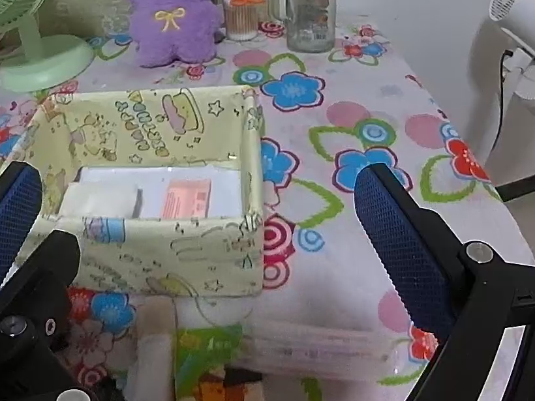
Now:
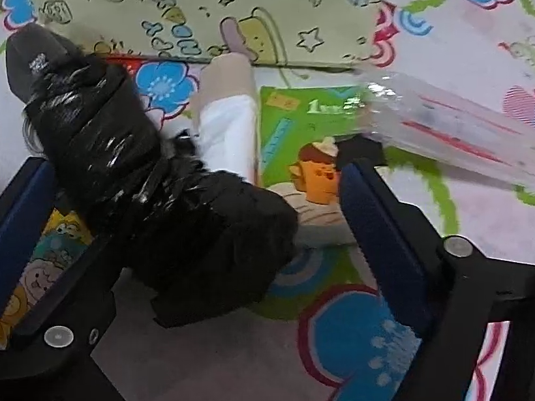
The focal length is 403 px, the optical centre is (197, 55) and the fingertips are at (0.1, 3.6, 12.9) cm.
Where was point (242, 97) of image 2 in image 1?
[164, 335]
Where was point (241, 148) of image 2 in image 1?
[162, 374]
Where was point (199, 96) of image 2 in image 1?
[137, 326]
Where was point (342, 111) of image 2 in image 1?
[231, 345]
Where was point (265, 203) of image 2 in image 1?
out of view
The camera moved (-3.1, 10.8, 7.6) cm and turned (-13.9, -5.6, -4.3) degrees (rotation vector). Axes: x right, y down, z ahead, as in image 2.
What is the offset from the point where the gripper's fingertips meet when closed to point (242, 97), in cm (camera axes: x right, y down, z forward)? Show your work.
Same point in image 1: (164, 335)
Lens distortion: too large to triangulate
Depth by eye ≈ 18.8 cm
Right of the camera = (x - centre x) × depth / focal length = (242 - 197) × 18.8 / 403 = 2.1 cm
Down from the camera = (y - centre y) × depth / focal length = (97 - 55) × 18.8 / 403 = 2.0 cm
Offset = (right, down, depth) - fingertips = (2.1, 2.0, 18.8) - (0.1, 3.6, 12.9) = (2.0, -1.6, 5.9) cm
If I closed now, would that point be between the fingertips? no
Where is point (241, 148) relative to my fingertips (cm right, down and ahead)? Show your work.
Same point in image 1: (162, 374)
Lens distortion: too large to triangulate
Depth by eye ≈ 16.6 cm
Right of the camera ≈ 1.9 cm
Down from the camera ≈ 4.0 cm
Offset = (right, down, depth) - fingertips = (1.9, 4.0, 16.6) - (0.1, 3.6, 12.9) = (1.8, 0.4, 3.7) cm
If I closed now, would that point be between the fingertips? no
